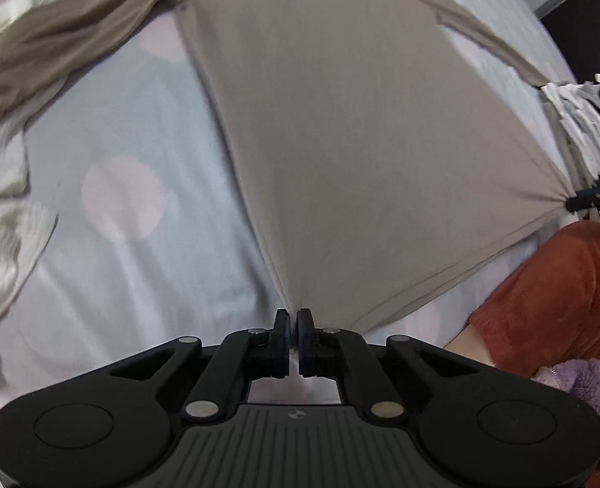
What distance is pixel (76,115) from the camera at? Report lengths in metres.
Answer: Looks like 0.190 metres.
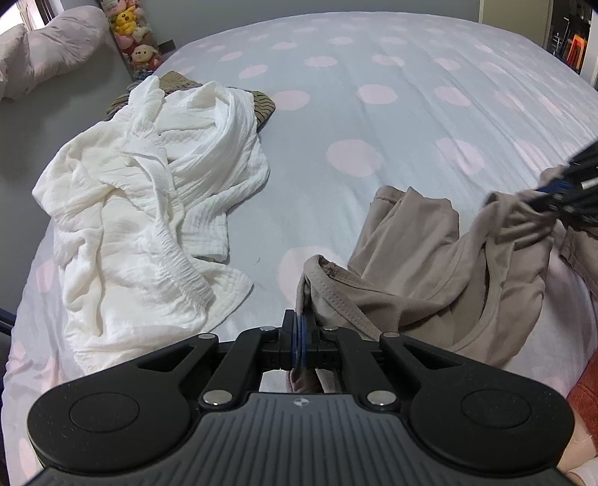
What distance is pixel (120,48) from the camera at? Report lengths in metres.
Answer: Looks like 1.187 metres.
